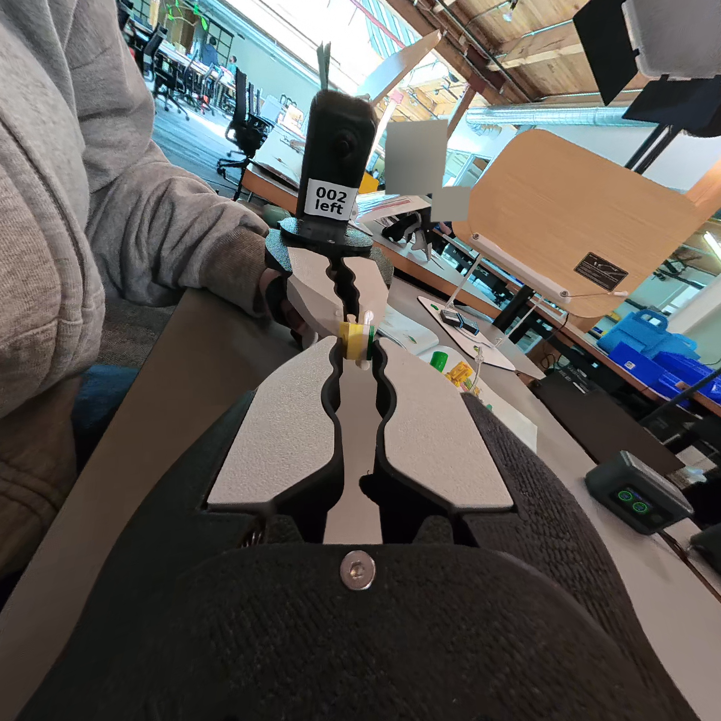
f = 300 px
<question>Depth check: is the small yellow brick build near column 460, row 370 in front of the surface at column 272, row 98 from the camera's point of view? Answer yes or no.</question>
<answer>Yes.</answer>
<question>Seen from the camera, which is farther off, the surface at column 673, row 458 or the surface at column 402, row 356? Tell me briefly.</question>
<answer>That would be the surface at column 673, row 458.</answer>
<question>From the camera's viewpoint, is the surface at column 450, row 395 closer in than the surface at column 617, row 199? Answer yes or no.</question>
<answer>Yes.</answer>
